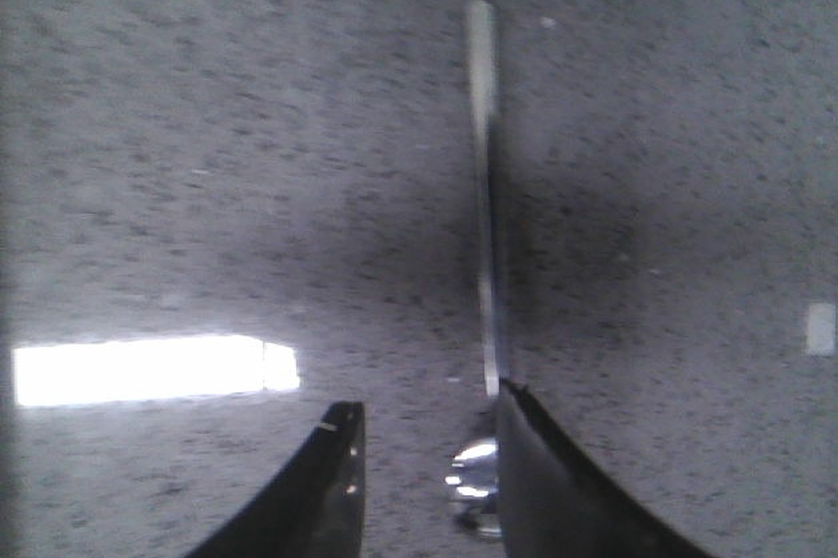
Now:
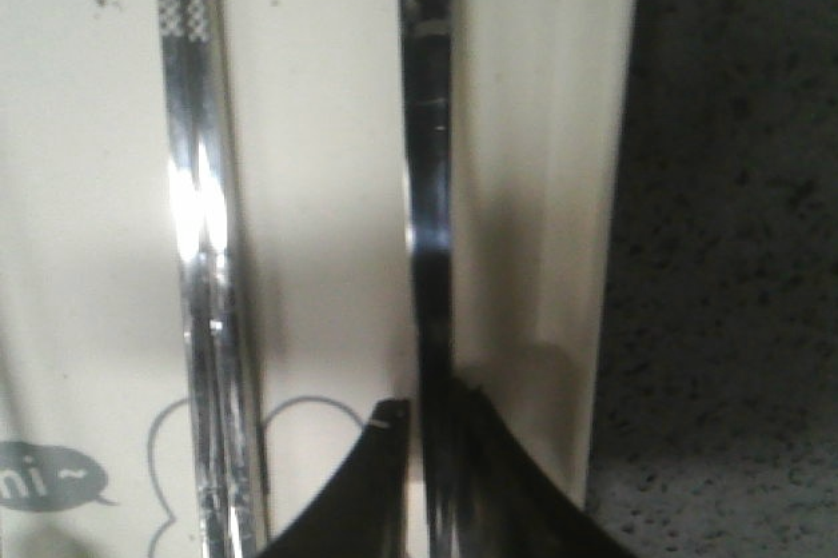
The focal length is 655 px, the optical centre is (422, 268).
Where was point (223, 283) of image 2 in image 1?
out of view
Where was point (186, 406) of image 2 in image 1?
out of view
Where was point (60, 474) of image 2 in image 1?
out of view
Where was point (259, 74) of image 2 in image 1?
out of view
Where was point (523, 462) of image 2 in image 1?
on the gripper
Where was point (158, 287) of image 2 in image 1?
out of view
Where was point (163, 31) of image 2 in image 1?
out of view
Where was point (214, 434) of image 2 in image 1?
out of view
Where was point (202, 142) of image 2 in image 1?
out of view
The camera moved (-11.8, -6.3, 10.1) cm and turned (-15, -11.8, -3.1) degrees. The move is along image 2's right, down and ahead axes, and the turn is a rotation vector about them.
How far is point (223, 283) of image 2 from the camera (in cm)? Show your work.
Same point in image 1: out of view, so can't triangulate
Depth: about 12.3 cm
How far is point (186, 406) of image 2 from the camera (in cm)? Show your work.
Same point in image 1: out of view, so can't triangulate
Depth: about 13.4 cm
